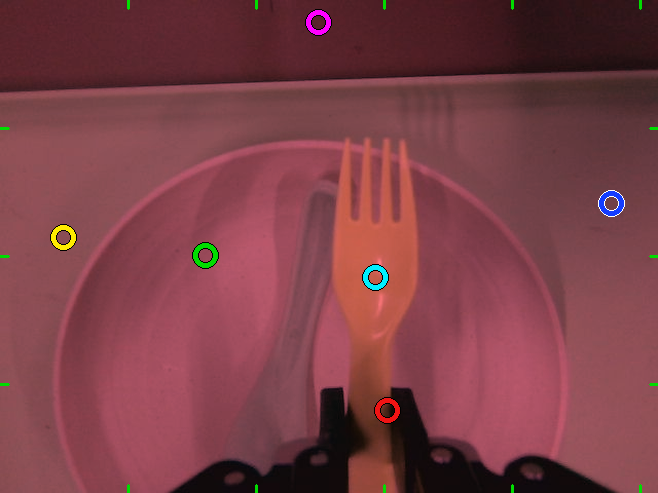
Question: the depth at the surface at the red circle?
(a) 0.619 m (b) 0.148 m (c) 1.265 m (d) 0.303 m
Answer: b

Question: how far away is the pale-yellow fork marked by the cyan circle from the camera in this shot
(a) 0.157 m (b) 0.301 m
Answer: a

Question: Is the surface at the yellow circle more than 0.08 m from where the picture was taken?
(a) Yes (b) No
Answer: a

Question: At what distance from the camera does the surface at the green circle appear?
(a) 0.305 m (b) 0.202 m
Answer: b

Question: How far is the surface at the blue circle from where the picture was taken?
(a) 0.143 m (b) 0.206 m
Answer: b

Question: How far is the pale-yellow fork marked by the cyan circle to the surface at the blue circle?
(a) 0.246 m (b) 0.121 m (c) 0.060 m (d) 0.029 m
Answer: b

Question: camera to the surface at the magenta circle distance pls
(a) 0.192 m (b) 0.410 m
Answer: a

